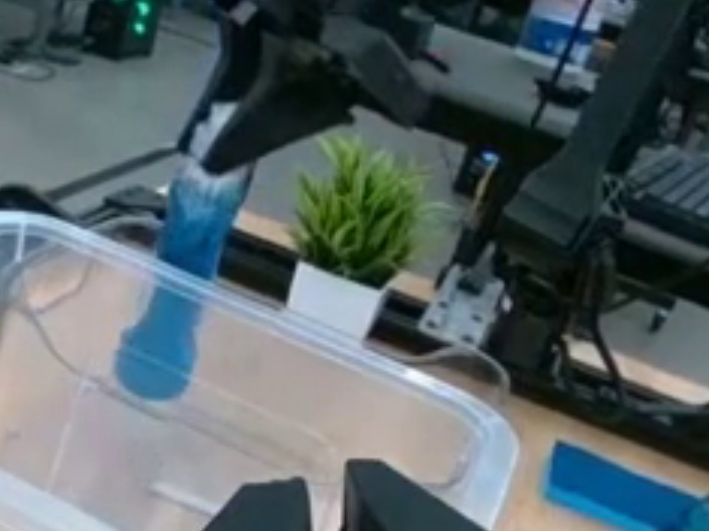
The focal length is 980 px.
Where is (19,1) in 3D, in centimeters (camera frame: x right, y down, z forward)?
(-162.5, -127.8, 462.6)

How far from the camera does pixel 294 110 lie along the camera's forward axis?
503mm

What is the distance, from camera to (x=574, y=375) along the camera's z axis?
0.819 meters

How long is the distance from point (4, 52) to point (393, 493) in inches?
186.82

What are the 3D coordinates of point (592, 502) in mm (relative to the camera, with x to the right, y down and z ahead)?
(155, 158, 665)

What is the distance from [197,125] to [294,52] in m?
0.079

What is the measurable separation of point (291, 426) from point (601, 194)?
1.289ft

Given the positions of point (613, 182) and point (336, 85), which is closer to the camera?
point (336, 85)

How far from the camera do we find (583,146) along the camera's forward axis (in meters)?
0.752

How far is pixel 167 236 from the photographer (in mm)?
551

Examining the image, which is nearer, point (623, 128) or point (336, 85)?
point (336, 85)

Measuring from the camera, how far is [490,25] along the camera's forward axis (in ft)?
5.125

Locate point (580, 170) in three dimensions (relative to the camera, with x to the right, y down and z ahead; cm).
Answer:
(16.2, -6.9, 75.1)

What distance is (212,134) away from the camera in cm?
52.2

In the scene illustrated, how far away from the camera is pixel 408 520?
3.49 inches

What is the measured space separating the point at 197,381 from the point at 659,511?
1.230 ft

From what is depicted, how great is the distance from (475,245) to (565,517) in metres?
0.281

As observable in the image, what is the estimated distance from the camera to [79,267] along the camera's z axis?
1.467 feet

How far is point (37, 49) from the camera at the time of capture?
14.998 feet

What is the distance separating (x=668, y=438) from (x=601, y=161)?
0.219 metres
